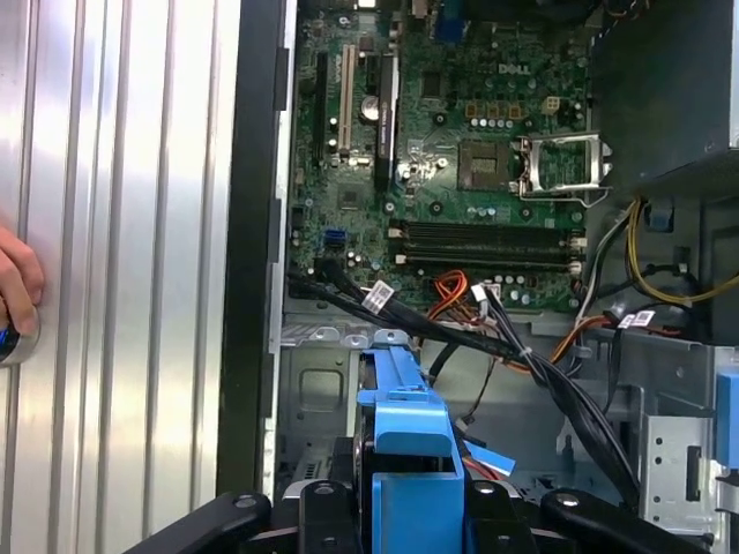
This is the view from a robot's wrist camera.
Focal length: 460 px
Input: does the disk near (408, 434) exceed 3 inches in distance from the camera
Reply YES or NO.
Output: YES.
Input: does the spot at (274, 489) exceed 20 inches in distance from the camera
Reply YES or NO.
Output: NO.
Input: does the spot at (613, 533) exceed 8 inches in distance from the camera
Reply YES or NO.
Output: NO.
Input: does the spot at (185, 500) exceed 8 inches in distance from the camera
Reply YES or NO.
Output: YES.
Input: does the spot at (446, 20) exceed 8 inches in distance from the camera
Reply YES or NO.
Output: YES.
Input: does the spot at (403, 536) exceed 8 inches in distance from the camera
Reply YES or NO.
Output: NO.
